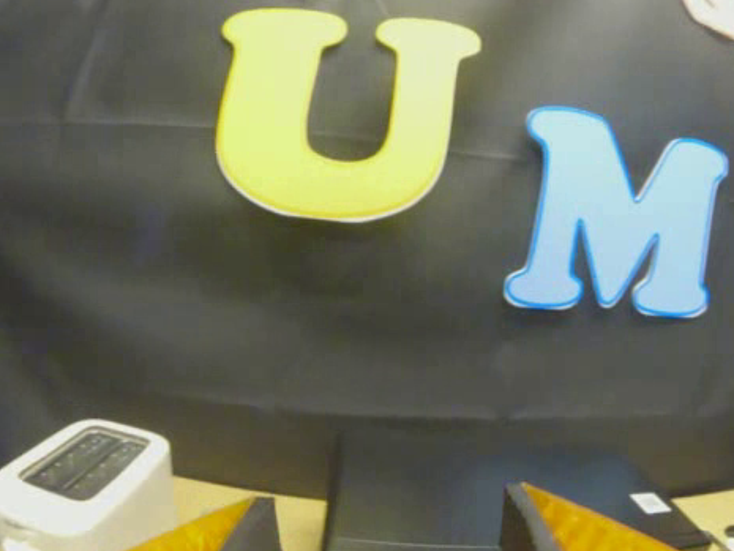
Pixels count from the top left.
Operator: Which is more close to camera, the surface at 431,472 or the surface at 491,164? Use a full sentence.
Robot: From the camera's viewpoint, the closer of the surface at 431,472 and the surface at 491,164 is the surface at 431,472.
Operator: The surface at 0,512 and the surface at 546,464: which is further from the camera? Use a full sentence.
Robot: Of the surface at 0,512 and the surface at 546,464, the one sitting further away is the surface at 546,464.
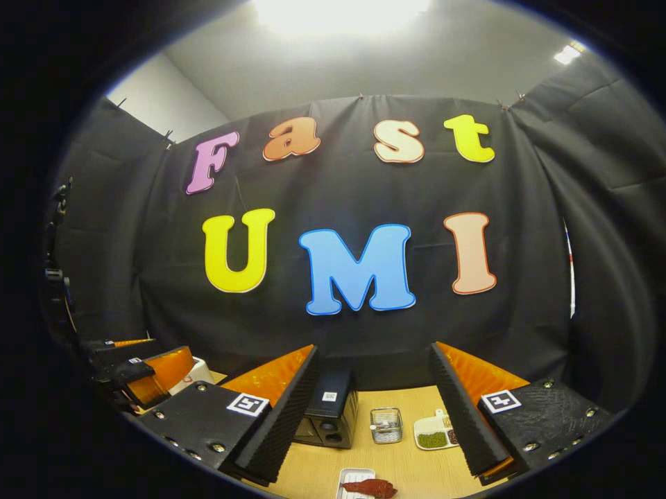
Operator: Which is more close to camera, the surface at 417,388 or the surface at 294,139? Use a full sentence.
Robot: From the camera's viewpoint, the closer of the surface at 417,388 and the surface at 294,139 is the surface at 417,388.
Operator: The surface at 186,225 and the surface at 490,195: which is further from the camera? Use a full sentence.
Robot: Of the surface at 186,225 and the surface at 490,195, the one sitting further away is the surface at 186,225.
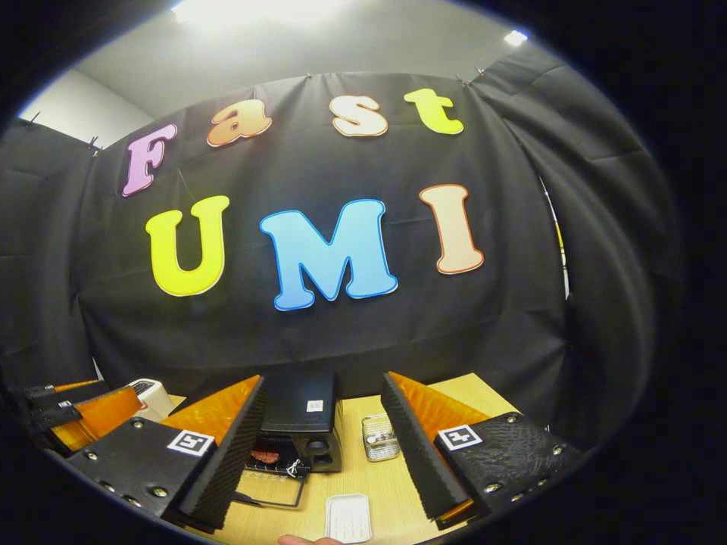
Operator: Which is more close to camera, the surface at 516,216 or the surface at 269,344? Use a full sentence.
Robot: From the camera's viewpoint, the closer of the surface at 516,216 and the surface at 269,344 is the surface at 269,344.
